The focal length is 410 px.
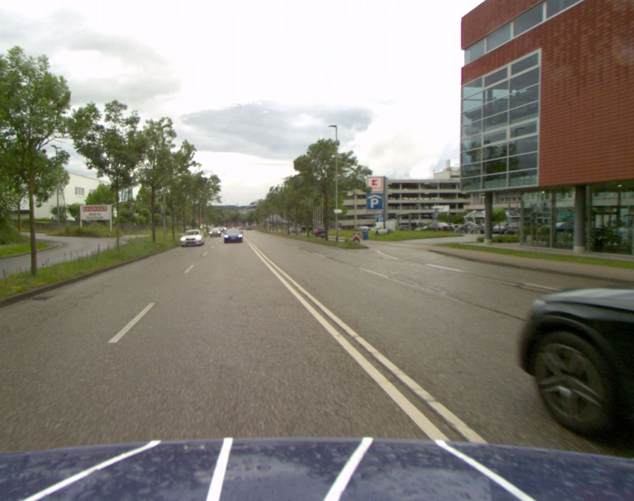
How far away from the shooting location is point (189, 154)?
28528mm

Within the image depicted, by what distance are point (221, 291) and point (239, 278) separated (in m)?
3.00

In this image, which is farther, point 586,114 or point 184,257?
point 586,114

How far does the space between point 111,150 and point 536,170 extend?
2525 cm

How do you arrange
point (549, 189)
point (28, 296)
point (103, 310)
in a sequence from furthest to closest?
point (549, 189)
point (28, 296)
point (103, 310)

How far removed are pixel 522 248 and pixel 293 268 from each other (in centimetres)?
2153

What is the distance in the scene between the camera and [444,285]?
1319cm

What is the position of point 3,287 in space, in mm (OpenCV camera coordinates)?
(-7954, 972, 9127)

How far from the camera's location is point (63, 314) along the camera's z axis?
7.60m

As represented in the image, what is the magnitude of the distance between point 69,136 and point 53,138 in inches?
22.1

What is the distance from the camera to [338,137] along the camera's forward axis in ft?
122

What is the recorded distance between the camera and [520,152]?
32.1m

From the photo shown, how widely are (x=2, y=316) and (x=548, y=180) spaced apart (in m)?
29.1

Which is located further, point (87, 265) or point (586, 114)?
point (586, 114)

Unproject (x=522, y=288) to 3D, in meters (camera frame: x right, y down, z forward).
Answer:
(5.56, 1.03, 13.27)

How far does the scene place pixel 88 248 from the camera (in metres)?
24.3

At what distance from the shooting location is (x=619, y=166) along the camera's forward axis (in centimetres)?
2411

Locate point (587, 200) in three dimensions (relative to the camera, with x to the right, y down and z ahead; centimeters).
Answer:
(1505, -297, 2770)

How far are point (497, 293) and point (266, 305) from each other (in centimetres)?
634

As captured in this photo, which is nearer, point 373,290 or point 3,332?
point 3,332

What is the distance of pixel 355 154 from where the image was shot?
41.8 m

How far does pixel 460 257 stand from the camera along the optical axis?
2390 centimetres

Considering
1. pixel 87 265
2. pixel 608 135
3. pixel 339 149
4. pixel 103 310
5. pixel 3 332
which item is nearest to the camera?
pixel 3 332
